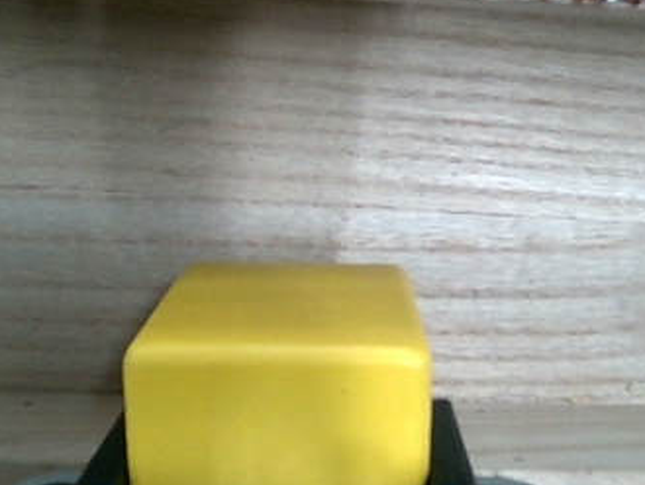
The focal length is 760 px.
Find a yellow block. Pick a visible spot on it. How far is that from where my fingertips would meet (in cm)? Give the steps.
Where the fingertips would meet: pixel (296, 440), depth ≈ 16.4 cm
Yellow block: pixel (277, 381), depth ≈ 12.6 cm
Ahead = object depth − fingertip depth = 12.6 − 16.4 = -3.8 cm
Right of the fingertips ≈ -0.1 cm
Down from the fingertips ≈ -2.4 cm
Distance = √(ahead² + right² + down²) = √((-3.8)² + (-0.1)² + (-2.4)²) = 4.5 cm
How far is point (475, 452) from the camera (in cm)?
19.1
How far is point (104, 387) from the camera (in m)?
0.21
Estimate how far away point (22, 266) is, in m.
0.20
